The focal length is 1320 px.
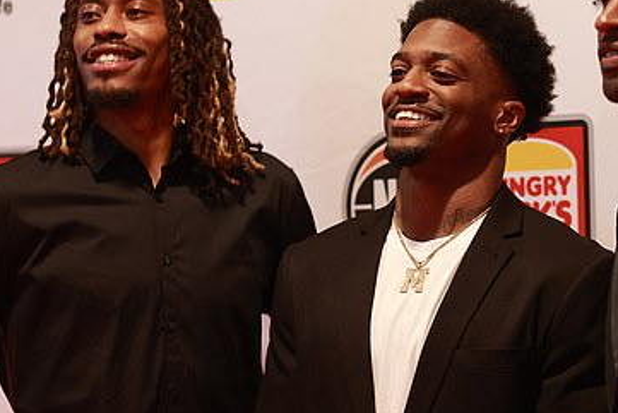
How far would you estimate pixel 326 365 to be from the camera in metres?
2.41

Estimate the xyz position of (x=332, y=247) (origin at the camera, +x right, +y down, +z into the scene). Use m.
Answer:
(0.05, 0.08, 2.58)

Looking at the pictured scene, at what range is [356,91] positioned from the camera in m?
3.36

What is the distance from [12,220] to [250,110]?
92 centimetres

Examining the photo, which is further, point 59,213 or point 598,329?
point 59,213

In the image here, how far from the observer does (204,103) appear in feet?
9.39

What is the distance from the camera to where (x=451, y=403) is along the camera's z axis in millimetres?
2298

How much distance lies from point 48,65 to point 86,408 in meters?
1.32

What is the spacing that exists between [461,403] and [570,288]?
0.28 metres

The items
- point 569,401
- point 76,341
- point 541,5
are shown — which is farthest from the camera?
point 541,5

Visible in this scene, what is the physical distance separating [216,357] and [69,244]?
0.37 meters

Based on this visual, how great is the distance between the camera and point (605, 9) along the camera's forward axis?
2.14m

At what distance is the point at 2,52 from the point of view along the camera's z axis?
12.2 feet

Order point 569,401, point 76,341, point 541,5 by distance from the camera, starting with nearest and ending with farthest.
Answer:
point 569,401 < point 76,341 < point 541,5

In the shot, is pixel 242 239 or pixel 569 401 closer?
pixel 569 401

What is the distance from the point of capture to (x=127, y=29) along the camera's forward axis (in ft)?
9.26

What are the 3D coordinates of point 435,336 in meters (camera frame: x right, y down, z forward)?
(0.22, 0.23, 2.33)

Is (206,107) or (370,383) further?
(206,107)

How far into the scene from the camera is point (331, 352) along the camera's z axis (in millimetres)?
2412

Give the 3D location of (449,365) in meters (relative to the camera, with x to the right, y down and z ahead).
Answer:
(0.25, 0.28, 2.31)

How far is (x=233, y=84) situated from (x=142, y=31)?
0.85 feet

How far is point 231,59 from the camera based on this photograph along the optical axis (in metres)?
3.35

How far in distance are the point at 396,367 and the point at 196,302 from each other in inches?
19.0
